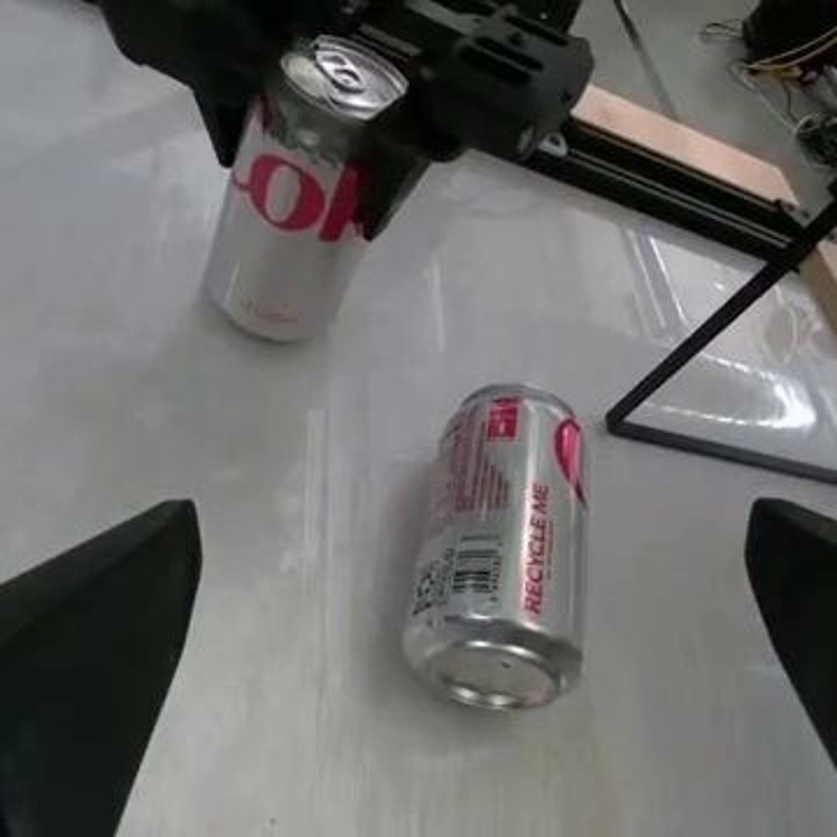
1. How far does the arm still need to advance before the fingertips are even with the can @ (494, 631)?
about 11.2 centimetres
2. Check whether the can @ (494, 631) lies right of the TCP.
yes
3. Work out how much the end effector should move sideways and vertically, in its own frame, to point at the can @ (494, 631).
1.8 centimetres right; 9.8 centimetres down
